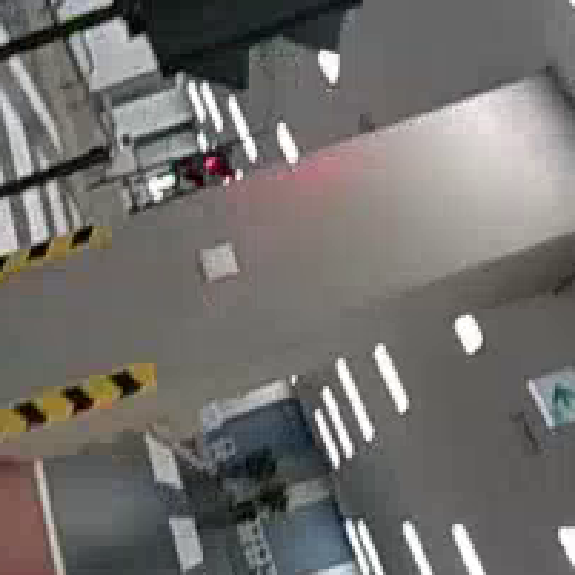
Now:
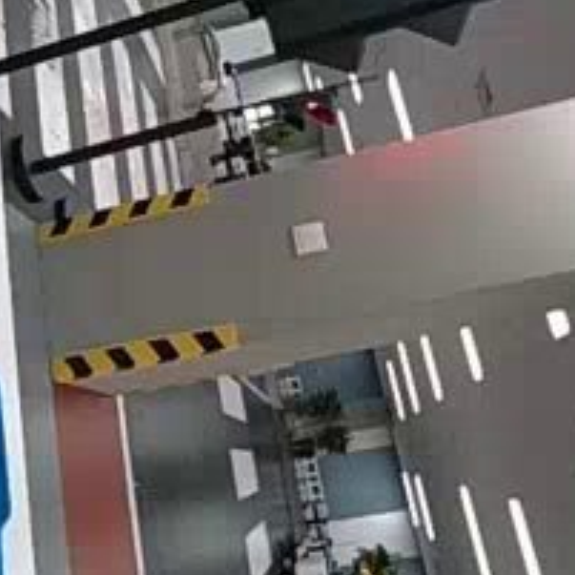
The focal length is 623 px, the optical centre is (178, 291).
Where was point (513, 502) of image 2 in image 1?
[457, 527]
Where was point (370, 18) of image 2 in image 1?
[251, 32]
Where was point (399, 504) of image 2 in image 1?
[346, 556]
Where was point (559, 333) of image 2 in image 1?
[472, 346]
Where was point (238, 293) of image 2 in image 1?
[151, 327]
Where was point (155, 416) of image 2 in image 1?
[82, 488]
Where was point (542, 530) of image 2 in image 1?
[488, 552]
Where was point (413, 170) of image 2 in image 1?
[310, 185]
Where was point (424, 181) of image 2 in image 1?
[324, 195]
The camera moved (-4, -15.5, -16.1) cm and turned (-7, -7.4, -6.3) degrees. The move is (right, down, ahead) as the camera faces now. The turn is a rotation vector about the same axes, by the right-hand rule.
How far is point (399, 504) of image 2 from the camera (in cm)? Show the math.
Same point in image 1: (346, 556)
Lens distortion: small
With the camera's turn undone = (346, 556) rotated by (7, 7.4, 6.3) degrees = (399, 500)
Parallax in y = 500 − 504 = -4 px, too small to triangulate
Depth ≈ 1033.3 cm
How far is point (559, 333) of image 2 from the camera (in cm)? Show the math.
Same point in image 1: (472, 346)
Lens distortion: small
With the camera's turn undone = (472, 346) rotated by (7, 7.4, 6.3) degrees = (571, 310)
Parallax in y = 310 − 333 = -23 px
Pixels from centre = 310 − 291 = 19 px
Depth = (focal length × move down − pixels from centre × move ahead) / parallax = (623 × (-15.5) − 19 × (-16.1)) / (-23) = (-9656.5 − (-305.9)) / (-23) = -9350.6 / (-23) = 406.5 cm
